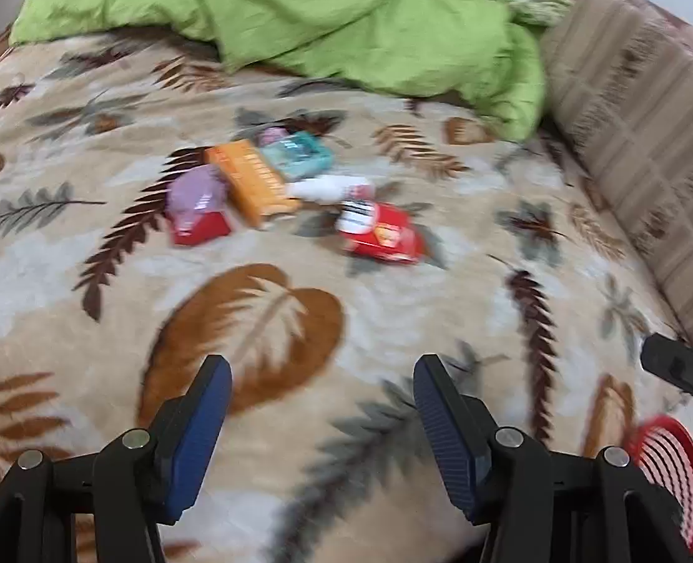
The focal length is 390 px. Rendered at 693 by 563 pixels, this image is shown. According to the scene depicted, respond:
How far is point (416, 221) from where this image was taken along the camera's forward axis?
0.416 m

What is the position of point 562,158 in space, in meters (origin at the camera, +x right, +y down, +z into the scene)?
(0.495, -0.271, 0.744)

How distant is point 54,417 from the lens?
0.560ft

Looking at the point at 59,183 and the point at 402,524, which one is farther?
the point at 59,183

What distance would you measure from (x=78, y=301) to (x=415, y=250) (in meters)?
0.299

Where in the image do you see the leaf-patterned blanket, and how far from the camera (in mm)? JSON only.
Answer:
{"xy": [12, 253], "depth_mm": 219}

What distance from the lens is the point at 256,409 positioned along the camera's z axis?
227mm

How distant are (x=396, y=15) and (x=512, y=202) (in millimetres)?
414

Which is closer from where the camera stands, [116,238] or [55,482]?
[55,482]

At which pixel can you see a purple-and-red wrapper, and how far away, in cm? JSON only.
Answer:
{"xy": [197, 212], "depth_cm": 28.8}

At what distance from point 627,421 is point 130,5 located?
2.852ft

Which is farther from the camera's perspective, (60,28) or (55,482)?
(60,28)

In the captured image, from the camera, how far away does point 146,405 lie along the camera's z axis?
201 mm

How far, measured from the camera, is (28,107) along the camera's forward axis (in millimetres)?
326

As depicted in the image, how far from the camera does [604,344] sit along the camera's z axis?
1.251 ft

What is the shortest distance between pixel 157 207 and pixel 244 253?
0.092 metres

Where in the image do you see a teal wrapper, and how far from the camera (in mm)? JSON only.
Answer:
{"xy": [296, 153], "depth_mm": 393}

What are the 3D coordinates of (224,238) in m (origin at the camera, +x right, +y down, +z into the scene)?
(-0.102, -0.036, 0.311)

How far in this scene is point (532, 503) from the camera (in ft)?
0.190

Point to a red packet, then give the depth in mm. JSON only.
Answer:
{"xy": [378, 230], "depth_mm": 345}

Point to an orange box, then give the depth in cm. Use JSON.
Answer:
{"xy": [253, 183], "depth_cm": 33.5}

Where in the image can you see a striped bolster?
(687, 158)

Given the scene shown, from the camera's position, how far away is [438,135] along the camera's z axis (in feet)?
1.931
